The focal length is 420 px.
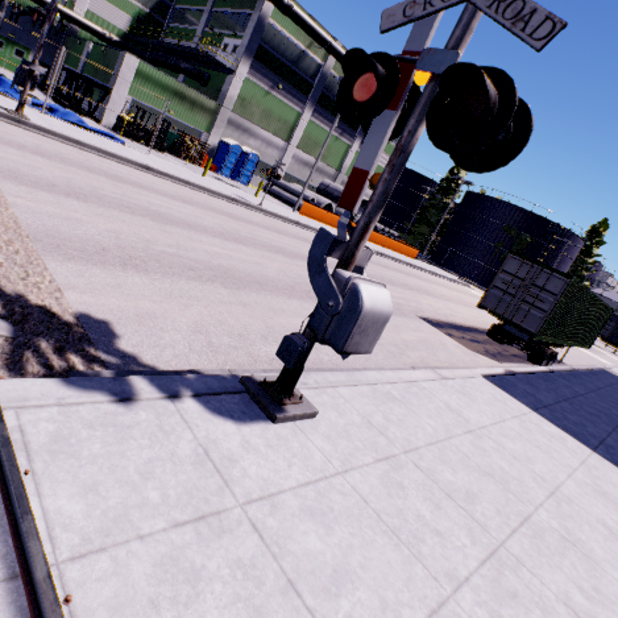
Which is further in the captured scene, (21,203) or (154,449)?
(21,203)

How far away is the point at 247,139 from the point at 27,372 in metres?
35.7

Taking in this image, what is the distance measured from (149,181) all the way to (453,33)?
14888 mm

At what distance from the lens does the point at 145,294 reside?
6.51 meters

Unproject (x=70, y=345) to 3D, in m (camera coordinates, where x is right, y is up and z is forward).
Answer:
(-2.49, -0.37, 4.41)

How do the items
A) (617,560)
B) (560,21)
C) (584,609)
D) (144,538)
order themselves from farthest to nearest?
(617,560)
(584,609)
(560,21)
(144,538)

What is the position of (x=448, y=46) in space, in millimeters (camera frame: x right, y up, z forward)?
(1314, 2476, 3775)

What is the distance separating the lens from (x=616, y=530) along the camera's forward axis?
19.7ft

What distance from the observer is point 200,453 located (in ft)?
11.7

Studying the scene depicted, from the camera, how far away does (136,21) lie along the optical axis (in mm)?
38896

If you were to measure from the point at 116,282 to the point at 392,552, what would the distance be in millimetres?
5155

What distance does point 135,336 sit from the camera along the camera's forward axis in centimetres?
526

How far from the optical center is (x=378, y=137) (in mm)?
4271

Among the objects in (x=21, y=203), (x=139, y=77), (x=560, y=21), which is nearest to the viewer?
(x=560, y=21)

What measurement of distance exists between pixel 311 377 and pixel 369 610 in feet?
10.0

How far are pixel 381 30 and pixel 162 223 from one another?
328 inches

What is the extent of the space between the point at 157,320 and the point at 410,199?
7144 centimetres

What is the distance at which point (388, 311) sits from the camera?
13.9ft

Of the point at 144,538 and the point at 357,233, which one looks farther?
the point at 357,233

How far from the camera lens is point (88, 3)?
35.9 meters

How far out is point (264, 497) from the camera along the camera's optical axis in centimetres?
347

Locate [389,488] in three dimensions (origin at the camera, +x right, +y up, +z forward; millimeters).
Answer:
(794, -1755, 4395)

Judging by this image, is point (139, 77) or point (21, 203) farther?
point (139, 77)
